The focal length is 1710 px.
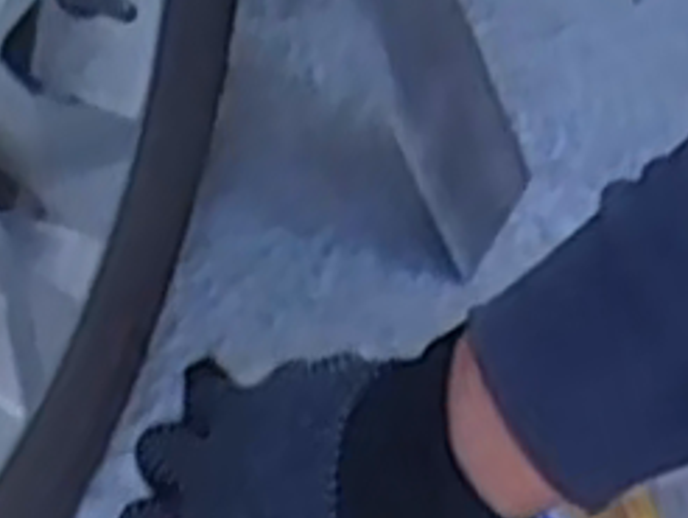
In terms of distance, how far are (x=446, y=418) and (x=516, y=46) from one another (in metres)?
0.548

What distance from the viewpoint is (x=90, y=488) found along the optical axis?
0.814 metres

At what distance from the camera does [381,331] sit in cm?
88.7

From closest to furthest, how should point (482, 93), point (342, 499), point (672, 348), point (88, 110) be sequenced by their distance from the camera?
point (672, 348)
point (342, 499)
point (88, 110)
point (482, 93)

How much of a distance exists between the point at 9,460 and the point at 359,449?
0.871 ft

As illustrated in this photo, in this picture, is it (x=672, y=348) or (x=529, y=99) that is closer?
(x=672, y=348)

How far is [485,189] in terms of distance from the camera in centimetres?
90.4

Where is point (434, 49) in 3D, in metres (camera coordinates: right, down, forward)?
(0.045, -0.103, 0.857)

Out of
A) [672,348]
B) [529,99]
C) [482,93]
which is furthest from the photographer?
[529,99]

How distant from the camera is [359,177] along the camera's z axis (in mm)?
946

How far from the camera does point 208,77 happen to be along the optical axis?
837 mm

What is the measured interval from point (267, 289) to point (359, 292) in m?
0.048

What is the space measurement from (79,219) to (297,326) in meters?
0.160

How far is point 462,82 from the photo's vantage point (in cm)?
87.8

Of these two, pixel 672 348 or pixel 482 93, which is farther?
pixel 482 93

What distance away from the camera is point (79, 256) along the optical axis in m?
0.775

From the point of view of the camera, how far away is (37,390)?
2.476 ft

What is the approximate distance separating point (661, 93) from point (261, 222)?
0.246m

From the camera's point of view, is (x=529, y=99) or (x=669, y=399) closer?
(x=669, y=399)

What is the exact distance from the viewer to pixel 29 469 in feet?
2.517

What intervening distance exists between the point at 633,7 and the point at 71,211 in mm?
431

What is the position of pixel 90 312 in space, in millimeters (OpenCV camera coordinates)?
(-114, 24, 770)

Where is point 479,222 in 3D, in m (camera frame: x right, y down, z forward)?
(0.071, -0.019, 0.909)
